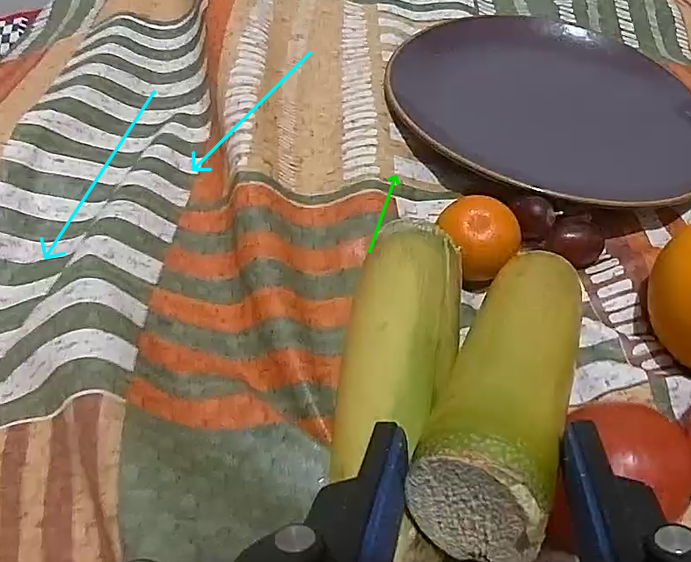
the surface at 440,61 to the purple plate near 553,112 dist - 7 cm
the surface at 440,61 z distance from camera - 29 cm
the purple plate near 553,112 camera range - 27 cm
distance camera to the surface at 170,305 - 20 cm
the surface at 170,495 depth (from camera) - 14 cm
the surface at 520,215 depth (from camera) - 21 cm
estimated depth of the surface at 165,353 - 19 cm
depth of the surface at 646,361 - 18 cm
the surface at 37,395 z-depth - 17 cm
